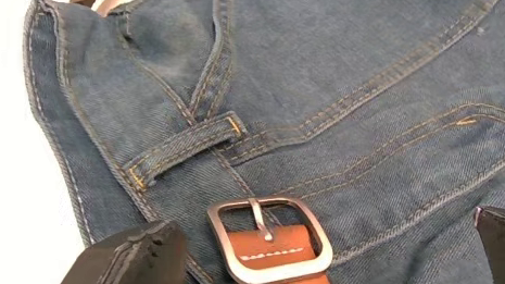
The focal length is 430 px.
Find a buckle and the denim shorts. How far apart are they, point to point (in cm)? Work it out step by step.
Buckle: pixel (250, 278), depth: about 15.3 cm
Denim shorts: pixel (400, 88), depth: about 22.9 cm
Difference across the image: about 11.3 cm
Depth difference = 22.9 - 15.3 = 7.6 cm
Straight-line distance = sqrt(difference across the image^2 + depth difference^2) = sqrt(11.3^2 + 7.6^2) = 13.6 cm
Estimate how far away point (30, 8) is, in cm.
21.0
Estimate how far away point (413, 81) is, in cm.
23.1
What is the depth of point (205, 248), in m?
0.171
